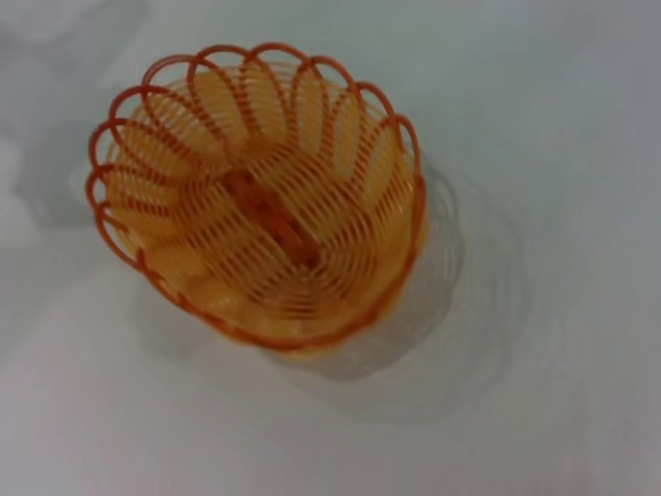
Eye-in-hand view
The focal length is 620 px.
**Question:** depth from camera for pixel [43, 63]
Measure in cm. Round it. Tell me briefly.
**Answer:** The depth at pixel [43, 63] is 45 centimetres.

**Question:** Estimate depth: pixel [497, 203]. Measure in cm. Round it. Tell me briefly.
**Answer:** The camera sees pixel [497, 203] at a depth of 32 centimetres.

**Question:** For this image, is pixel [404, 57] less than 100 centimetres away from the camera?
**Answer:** Yes

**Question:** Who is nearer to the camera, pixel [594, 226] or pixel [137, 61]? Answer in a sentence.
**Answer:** Between pixel [594, 226] and pixel [137, 61], the one that comes first in depth is pixel [594, 226].

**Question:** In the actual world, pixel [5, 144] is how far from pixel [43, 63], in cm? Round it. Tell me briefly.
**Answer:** The distance of pixel [5, 144] from pixel [43, 63] is about 8 centimetres.

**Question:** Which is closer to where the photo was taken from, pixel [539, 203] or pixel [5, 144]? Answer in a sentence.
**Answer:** When pixel [539, 203] and pixel [5, 144] are compared by distance to the camera, the closer is pixel [539, 203].

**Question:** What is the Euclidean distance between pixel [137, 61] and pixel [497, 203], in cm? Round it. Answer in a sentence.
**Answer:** In the real scene, pixel [137, 61] and pixel [497, 203] are separated by 27 centimetres, point to point.

